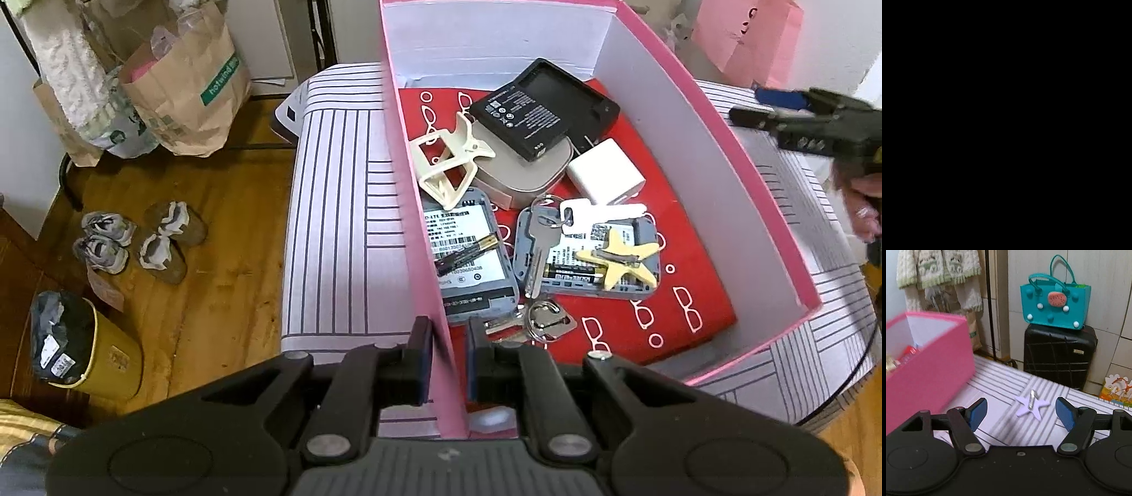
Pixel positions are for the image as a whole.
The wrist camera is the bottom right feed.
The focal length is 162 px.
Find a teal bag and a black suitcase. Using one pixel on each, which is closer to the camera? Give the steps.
Teal bag: at (1055, 303), depth ≈ 66.5 cm
Black suitcase: at (1057, 355), depth ≈ 78.0 cm
Compare the depths: 66.5 < 78.0
Answer: teal bag
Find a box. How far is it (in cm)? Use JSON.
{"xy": [921, 370], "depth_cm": 17.7}
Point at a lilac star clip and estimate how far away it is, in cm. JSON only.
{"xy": [1032, 404], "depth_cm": 25.0}
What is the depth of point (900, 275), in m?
0.624
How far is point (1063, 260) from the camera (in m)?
0.691
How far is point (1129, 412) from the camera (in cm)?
22.8
